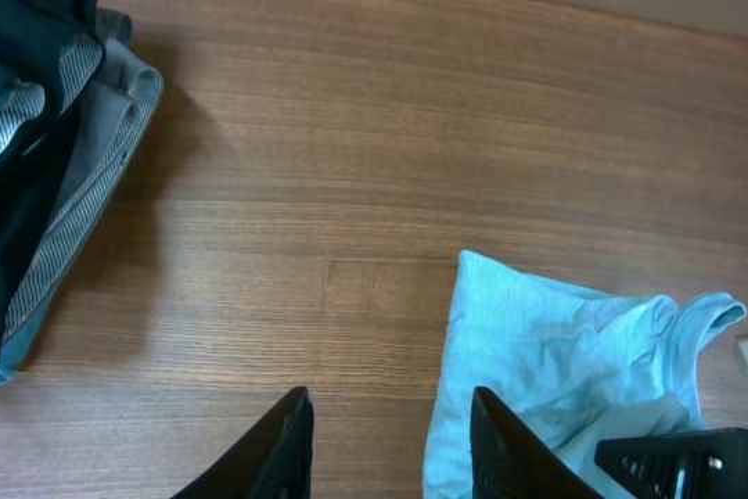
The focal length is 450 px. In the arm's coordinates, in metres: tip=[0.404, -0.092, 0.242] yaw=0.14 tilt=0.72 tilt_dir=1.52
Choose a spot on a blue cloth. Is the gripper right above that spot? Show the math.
Blue cloth: at (581, 352)
Spot straight below the gripper: (337, 375)
Offset right in the image ≈ 0.173 m
Offset up in the image ≈ 0.019 m
Image right, in the arm's axes = (cos(yaw), sin(yaw)) = (cos(0.14), sin(0.14)) = (0.990, 0.140)
Image up, in the arm's axes = (-sin(yaw), cos(yaw)) = (-0.140, 0.990)
Move = offset right × image right + offset up × image up = 0.173 × (0.990, 0.140) + 0.019 × (-0.140, 0.990) = (0.169, 0.043) m
Target = tip + move = (0.404, -0.092) + (0.169, 0.043) = (0.573, -0.049) m
Distance to move = √(0.169² + 0.043²) = 0.174 m
Lined up (within 0.02 m)? 0.174 ≥ 0.02, so no
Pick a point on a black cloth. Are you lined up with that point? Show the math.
Black cloth: at (17, 32)
Spot straight below the gripper: (337, 375)
Offset right in the image ≈ -0.187 m
Offset up in the image ≈ 0.181 m
Image right, in the arm's axes = (cos(yaw), sin(yaw)) = (cos(0.14), sin(0.14)) = (0.990, 0.140)
Image up, in the arm's axes = (-sin(yaw), cos(yaw)) = (-0.140, 0.990)
Move = offset right × image right + offset up × image up = -0.187 × (0.990, 0.140) + 0.181 × (-0.140, 0.990) = (-0.210, 0.153) m
Target = tip + move = (0.404, -0.092) + (-0.210, 0.153) = (0.194, 0.061) m
Distance to move = √((-0.210)² + 0.153²) = 0.260 m
Lined up (within 0.02 m)? 0.260 ≥ 0.02, so no
